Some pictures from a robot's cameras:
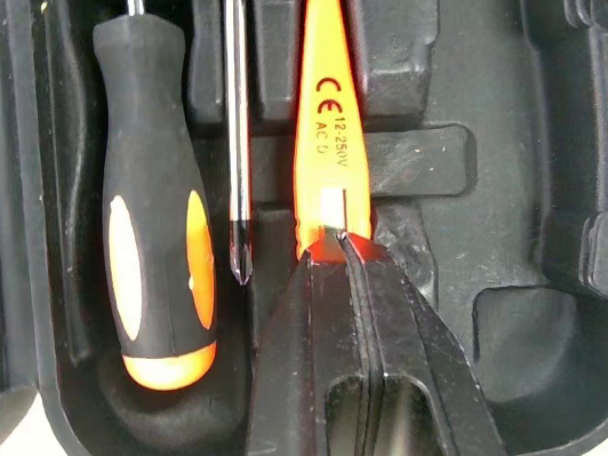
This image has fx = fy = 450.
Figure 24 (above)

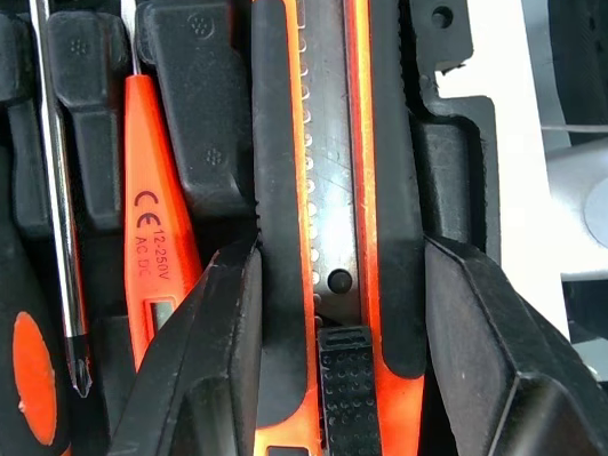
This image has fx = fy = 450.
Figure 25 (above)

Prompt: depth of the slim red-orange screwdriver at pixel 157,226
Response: 9.8 centimetres.

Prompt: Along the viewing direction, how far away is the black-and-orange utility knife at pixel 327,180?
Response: 10.0 centimetres.

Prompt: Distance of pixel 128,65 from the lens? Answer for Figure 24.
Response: 9.5 centimetres.

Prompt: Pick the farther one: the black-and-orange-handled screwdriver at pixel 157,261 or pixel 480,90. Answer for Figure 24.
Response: Pixel 480,90.

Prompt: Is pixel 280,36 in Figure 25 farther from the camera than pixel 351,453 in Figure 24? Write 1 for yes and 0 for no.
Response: 1

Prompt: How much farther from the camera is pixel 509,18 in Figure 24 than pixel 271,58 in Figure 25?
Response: 2.0 centimetres.

